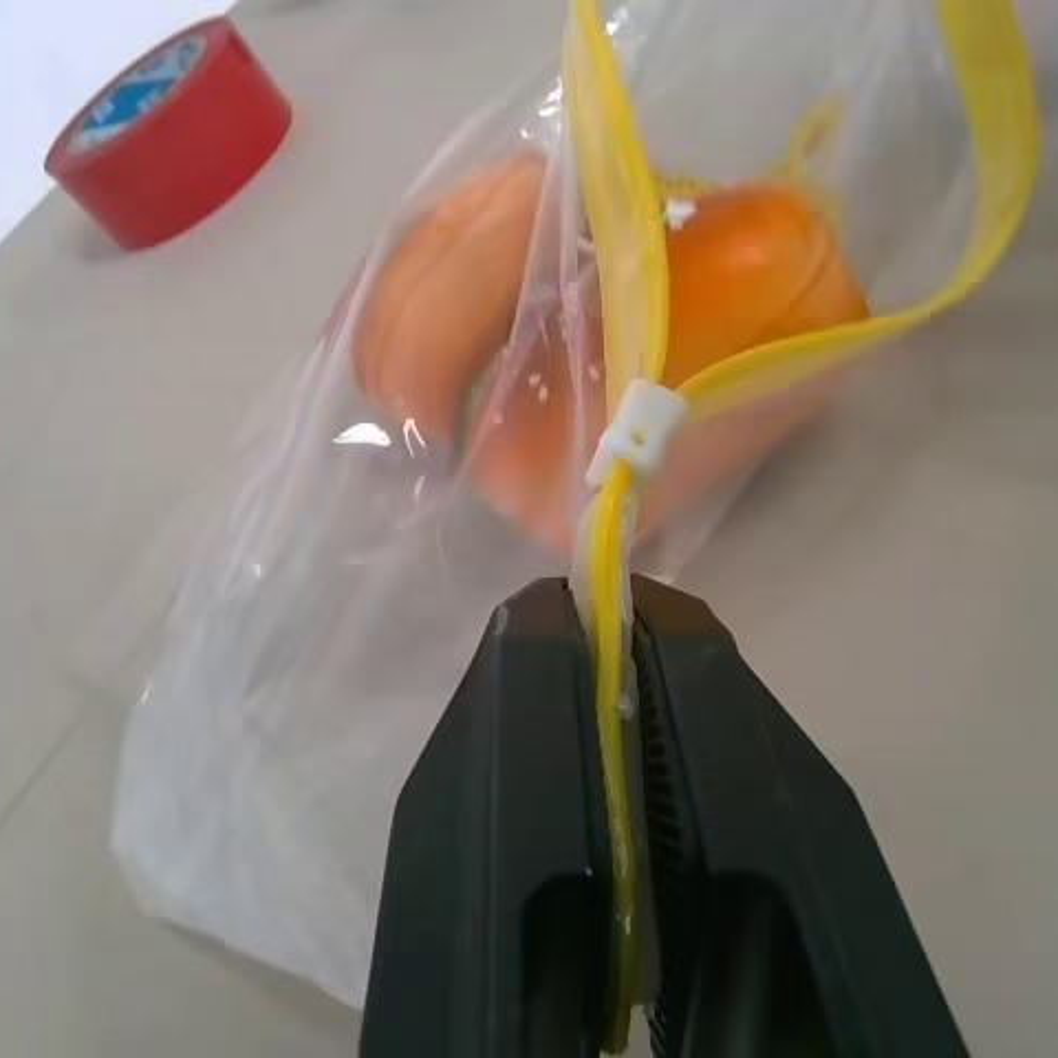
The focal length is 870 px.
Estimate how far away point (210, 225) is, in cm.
38.4
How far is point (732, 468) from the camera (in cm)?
16.1
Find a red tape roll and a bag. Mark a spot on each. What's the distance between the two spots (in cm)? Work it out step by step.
Red tape roll: at (190, 120), depth: about 36.6 cm
Bag: at (739, 197), depth: about 14.0 cm
Gap in the image plane: about 21.0 cm
Depth gap = 36.6 - 14.0 = 22.6 cm
Straight-line distance = sqrt(gap in the image plane^2 + depth gap^2) = sqrt(21.0^2 + 22.6^2) = 30.9 cm
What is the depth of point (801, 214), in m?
0.138
